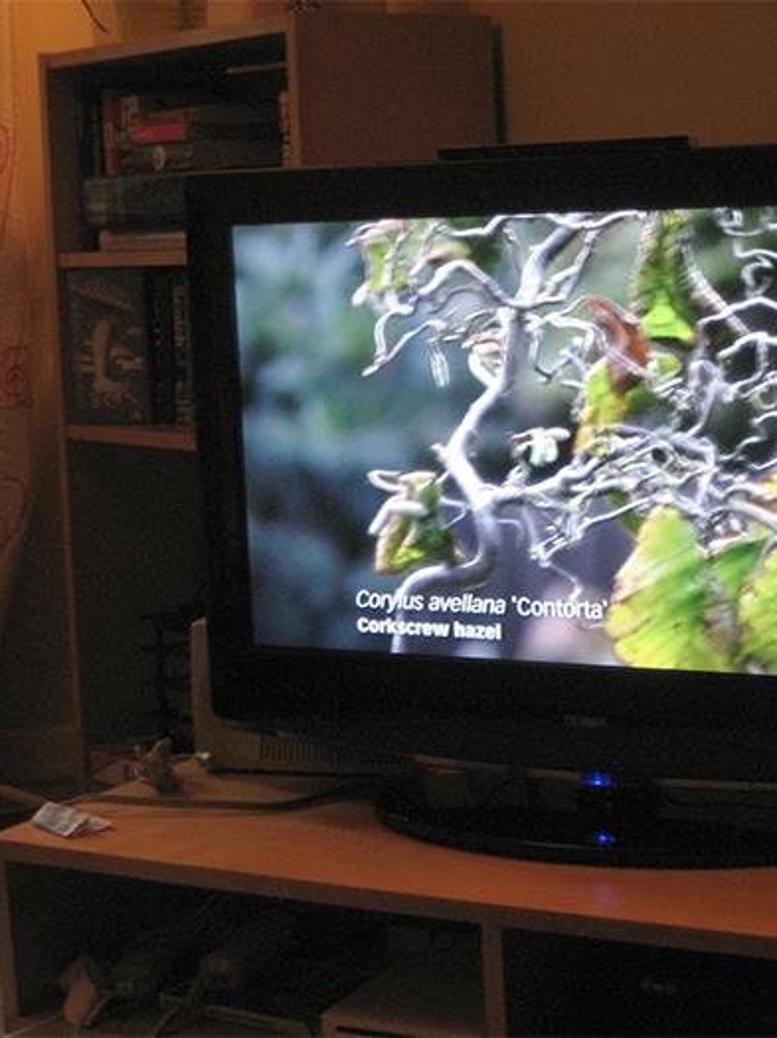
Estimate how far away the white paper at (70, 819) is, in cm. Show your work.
Endpoints: (37, 808), (99, 833)
True size: about 7.5 cm
Size in the image = sqrt((99 - 37)^2 + (833 - 808)^2) = 67 px
Focal length: about 2060 px
Distance = focal length * true size / size in the image = 2060 * 7.5 / 67 = 230.6 cm
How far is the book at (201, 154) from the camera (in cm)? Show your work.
Endpoints: (119, 161), (281, 151)
True size: about 22.8 cm
Size in the image = sqrt((281 - 119)^2 + (161 - 151)^2) = 162 px
Distance = focal length * true size / size in the image = 2060 * 22.8 / 162 = 289.9 cm
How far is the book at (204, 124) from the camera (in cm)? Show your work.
Endpoints: (128, 127), (279, 119)
True size: about 21.2 cm
Size in the image = sqrt((279 - 128)^2 + (127 - 119)^2) = 151 px
Distance = focal length * true size / size in the image = 2060 * 21.2 / 151 = 289.2 cm
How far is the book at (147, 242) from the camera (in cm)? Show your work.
Endpoints: (98, 240), (185, 240)
True size: about 12.6 cm
Size in the image = 185 - 98 = 87 px
Distance = focal length * true size / size in the image = 2060 * 12.6 / 87 = 298.3 cm
